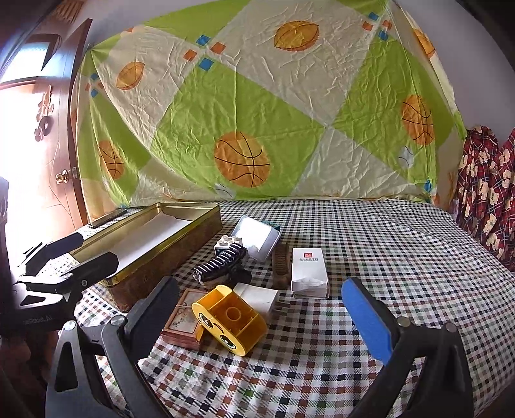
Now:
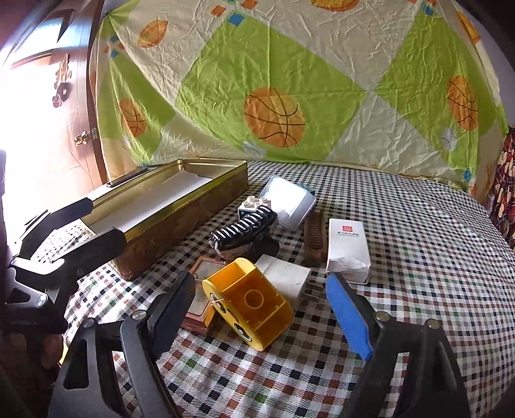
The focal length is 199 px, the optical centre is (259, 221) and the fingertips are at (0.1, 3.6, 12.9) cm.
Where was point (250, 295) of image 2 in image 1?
[230, 311]
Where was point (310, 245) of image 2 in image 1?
[277, 272]
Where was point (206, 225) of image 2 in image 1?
[188, 263]
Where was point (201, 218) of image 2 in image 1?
[183, 257]
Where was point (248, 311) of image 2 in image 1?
[229, 323]
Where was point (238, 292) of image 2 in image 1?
[221, 309]
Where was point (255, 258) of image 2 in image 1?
[232, 285]
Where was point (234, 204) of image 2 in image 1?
[210, 243]
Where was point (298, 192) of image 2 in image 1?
[264, 229]
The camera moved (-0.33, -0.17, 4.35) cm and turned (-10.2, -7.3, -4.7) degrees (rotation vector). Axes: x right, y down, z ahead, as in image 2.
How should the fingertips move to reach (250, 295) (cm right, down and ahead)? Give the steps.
Match in image 1: (230, 311)
Lens distortion: too large to triangulate
Depth ~ 11.6 cm
Right of the camera ~ -0.6 cm
Down from the camera ~ 4.6 cm
Offset = (right, down, depth) - fingertips = (-0.6, 4.6, 11.6) - (0.1, 3.6, 12.9) = (-0.7, 1.0, -1.3) cm
Between the fingers? yes
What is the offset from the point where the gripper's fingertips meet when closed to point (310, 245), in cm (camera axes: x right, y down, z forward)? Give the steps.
Match in image 1: (277, 272)
Lens distortion: too large to triangulate
Depth ~ 19.7 cm
Right of the camera ~ 5.2 cm
Down from the camera ~ 2.5 cm
Offset = (right, down, depth) - fingertips = (5.2, 2.5, 19.7) - (0.1, 3.6, 12.9) = (5.1, -1.1, 6.8) cm
Between the fingers? no
